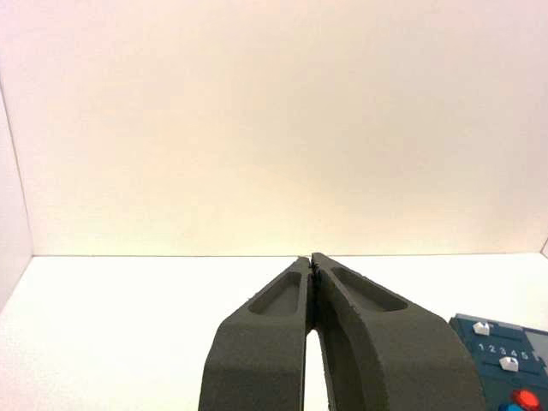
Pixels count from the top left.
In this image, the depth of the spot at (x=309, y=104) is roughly 24.5 inches.
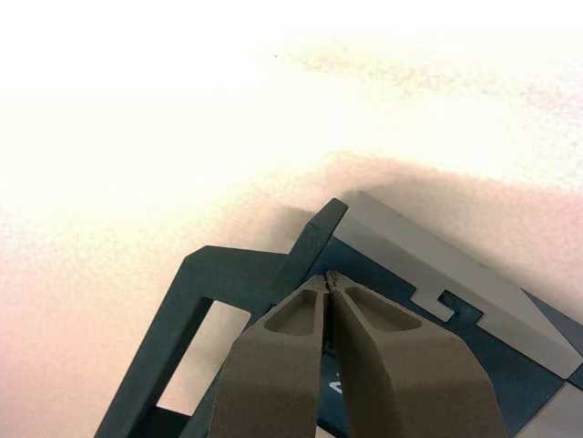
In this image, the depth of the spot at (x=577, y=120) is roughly 7.8 inches.
